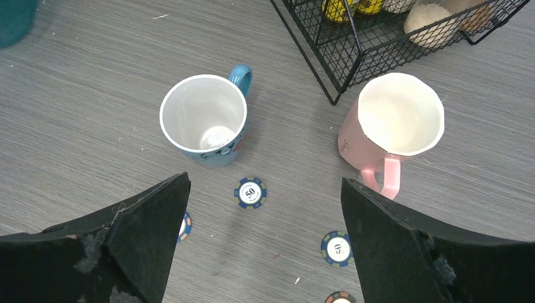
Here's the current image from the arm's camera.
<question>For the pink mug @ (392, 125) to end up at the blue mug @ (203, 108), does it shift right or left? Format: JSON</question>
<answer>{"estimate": "left"}</answer>
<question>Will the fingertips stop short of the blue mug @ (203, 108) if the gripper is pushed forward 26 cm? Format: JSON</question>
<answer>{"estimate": false}</answer>
